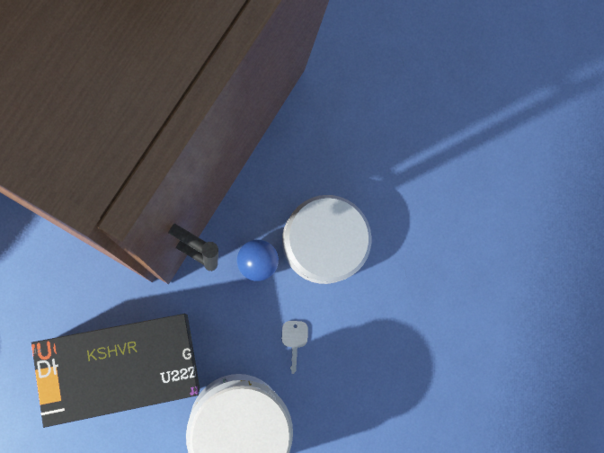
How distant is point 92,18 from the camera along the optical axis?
0.345m

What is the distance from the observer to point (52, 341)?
1.925 ft

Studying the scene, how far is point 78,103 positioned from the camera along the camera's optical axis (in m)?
0.338

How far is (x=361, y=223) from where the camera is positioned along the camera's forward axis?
0.667 metres

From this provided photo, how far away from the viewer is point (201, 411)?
558 mm

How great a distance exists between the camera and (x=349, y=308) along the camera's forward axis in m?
0.689

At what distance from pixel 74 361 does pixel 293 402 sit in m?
0.209

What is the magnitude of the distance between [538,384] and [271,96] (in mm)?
402

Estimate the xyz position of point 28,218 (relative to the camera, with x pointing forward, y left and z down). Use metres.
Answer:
(0.663, 0.260, -0.007)

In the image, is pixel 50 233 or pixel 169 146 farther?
pixel 50 233

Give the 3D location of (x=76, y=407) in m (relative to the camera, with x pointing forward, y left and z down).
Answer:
(0.582, 0.188, 0.151)

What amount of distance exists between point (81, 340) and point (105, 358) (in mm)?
25

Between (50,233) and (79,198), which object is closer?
(79,198)

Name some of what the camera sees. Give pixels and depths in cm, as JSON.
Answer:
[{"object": "key", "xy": [294, 338], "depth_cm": 67.4}, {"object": "can", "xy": [326, 239], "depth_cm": 66.0}, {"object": "box", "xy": [115, 369], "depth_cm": 59.0}]

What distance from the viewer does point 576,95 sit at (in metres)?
0.754

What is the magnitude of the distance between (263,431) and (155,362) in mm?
112

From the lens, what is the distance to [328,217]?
663 mm
